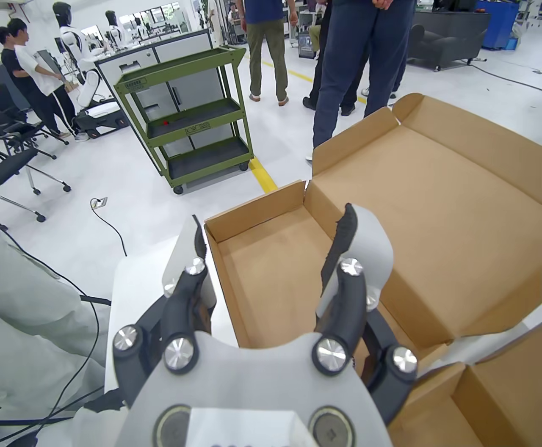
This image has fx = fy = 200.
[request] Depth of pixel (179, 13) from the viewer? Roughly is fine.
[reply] It's roughly 408 centimetres from the lens.
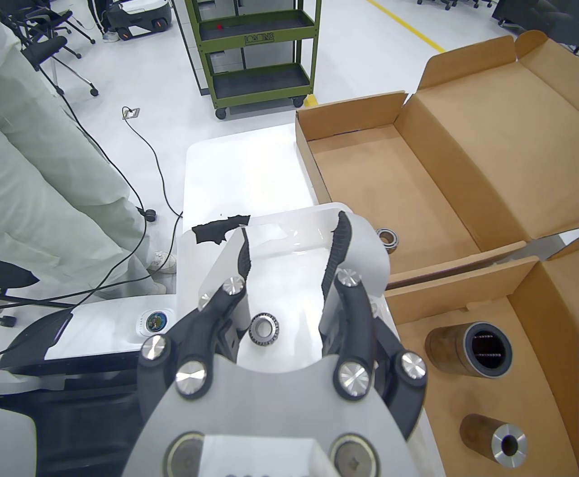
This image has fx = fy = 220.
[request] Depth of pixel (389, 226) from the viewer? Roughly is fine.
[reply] It's roughly 32 centimetres from the lens.
